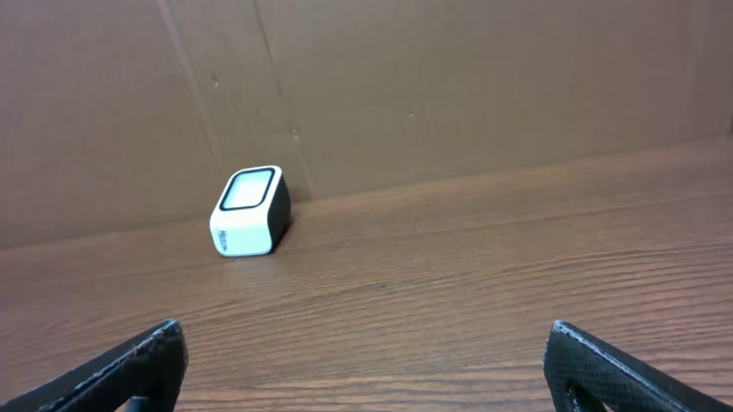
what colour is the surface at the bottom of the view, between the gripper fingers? it's brown with a wood grain.
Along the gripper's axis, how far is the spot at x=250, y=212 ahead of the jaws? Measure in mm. 381
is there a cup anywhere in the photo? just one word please no
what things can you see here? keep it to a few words small white and black box-shaped device, wooden surface, brown panel, two gripper fingers
